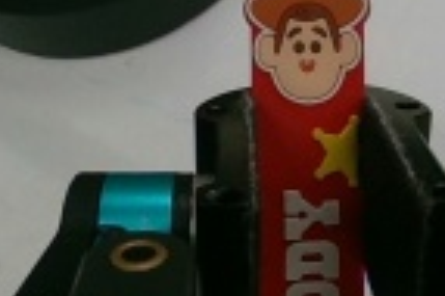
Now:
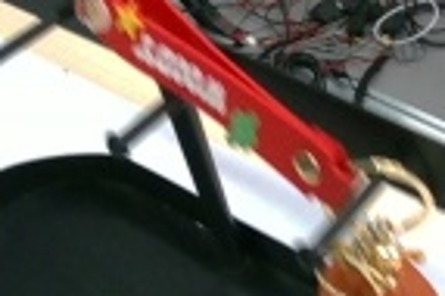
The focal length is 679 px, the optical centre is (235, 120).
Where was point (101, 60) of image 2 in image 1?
out of view
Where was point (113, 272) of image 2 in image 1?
out of view
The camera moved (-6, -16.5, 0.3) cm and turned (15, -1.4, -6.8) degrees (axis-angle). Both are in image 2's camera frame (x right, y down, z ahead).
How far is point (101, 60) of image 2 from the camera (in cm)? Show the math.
Same point in image 1: out of view, so can't triangulate
Estimated depth ≈ 50.3 cm
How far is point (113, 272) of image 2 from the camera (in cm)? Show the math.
Same point in image 1: out of view, so can't triangulate
Estimated depth ≈ 37.3 cm
